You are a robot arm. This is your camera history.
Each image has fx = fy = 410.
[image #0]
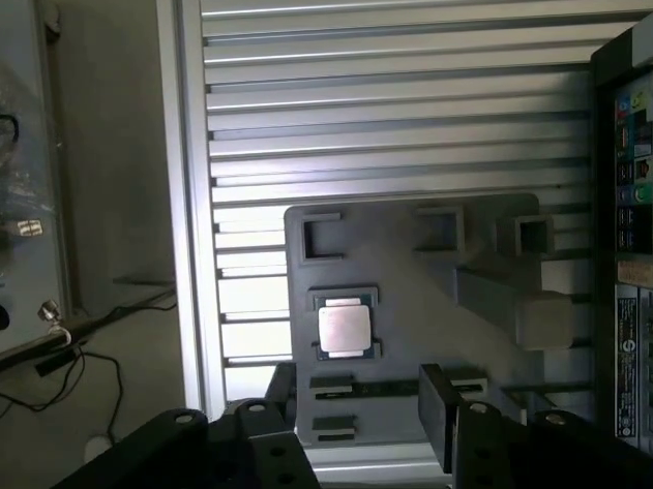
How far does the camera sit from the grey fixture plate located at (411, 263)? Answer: Approximately 344 mm.
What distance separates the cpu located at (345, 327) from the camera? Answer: It's roughly 331 mm from the lens.
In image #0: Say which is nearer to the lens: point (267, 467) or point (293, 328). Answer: Point (267, 467) is closer to the camera.
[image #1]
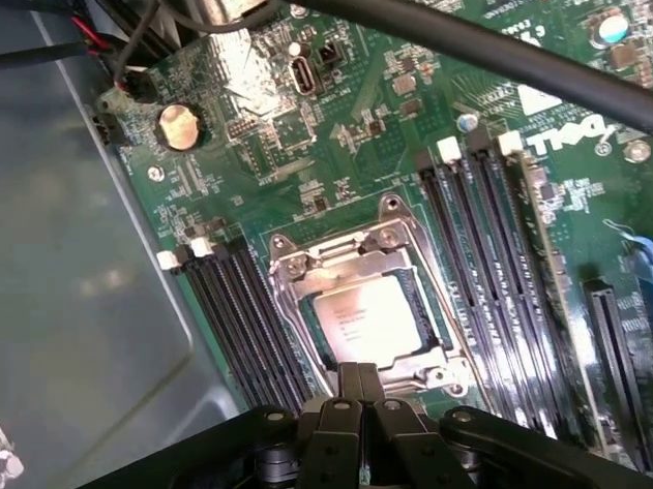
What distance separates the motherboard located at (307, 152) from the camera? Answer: The motherboard located at (307, 152) sits about 180 mm away.
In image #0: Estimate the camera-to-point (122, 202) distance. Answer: About 1168 mm from the camera.
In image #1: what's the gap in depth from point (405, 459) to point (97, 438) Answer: 72 mm more distance.
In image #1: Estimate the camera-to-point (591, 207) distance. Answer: 160 mm.
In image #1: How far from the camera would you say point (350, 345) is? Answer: Around 192 mm.
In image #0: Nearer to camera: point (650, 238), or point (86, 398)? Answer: The nearer one is point (650, 238).
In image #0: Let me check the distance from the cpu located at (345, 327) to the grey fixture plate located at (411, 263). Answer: I'd say 77 mm.
